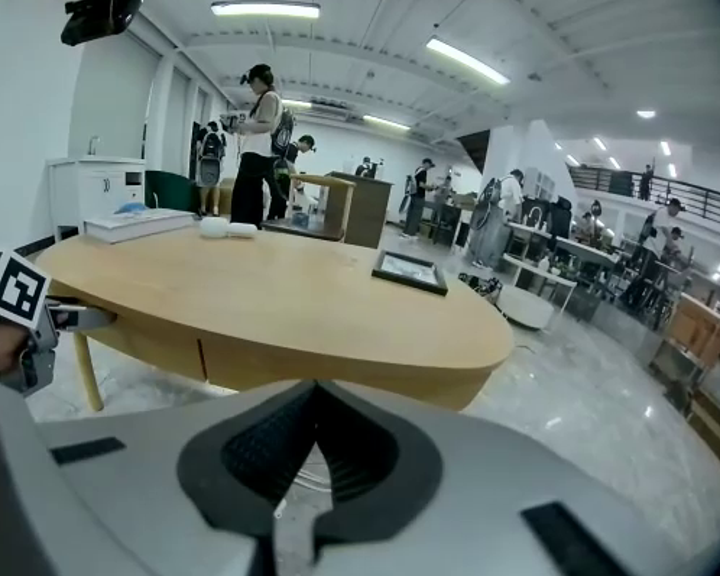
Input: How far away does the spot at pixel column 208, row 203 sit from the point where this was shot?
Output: 2.765 metres
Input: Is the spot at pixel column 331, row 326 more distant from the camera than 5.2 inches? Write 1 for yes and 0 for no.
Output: 1
